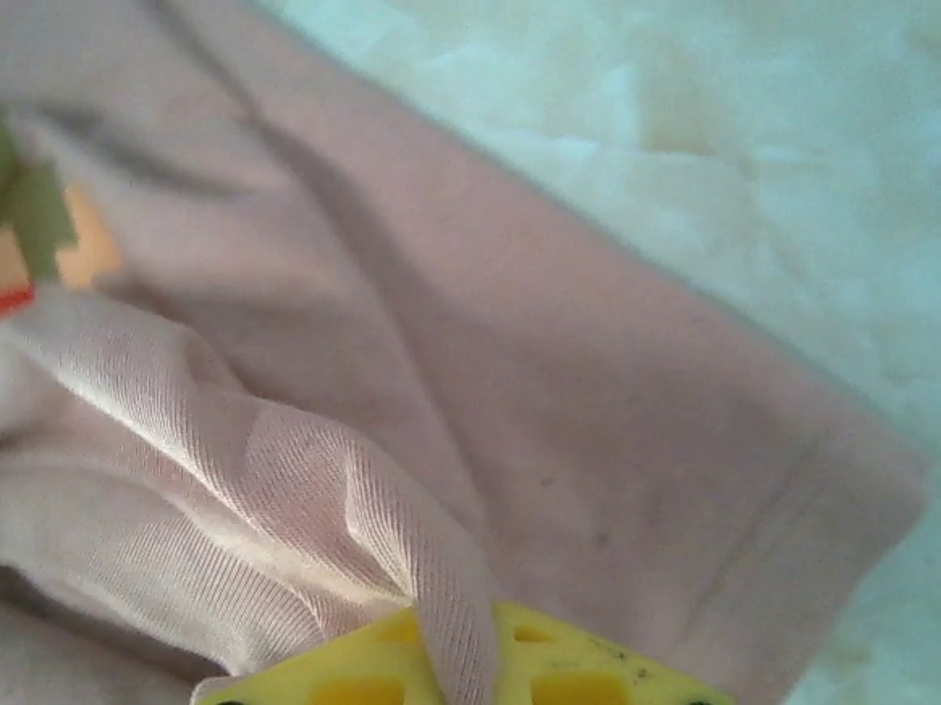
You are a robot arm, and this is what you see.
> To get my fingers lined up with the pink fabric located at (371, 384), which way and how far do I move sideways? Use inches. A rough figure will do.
1 inch to the left to line up with the pink fabric located at (371, 384).
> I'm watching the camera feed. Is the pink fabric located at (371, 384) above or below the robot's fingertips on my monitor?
The pink fabric located at (371, 384) appears above the robot's fingertips in the picture.
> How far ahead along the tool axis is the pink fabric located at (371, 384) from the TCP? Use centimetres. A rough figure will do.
Still 8 centimetres.
